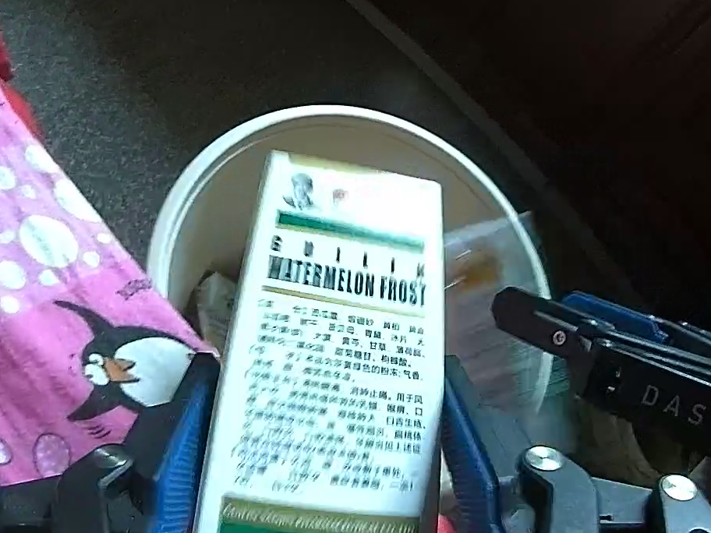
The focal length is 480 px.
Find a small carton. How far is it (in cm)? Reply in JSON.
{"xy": [324, 430], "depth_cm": 9.4}
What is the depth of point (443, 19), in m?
0.919
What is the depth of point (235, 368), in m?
0.097
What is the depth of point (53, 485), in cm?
7.0
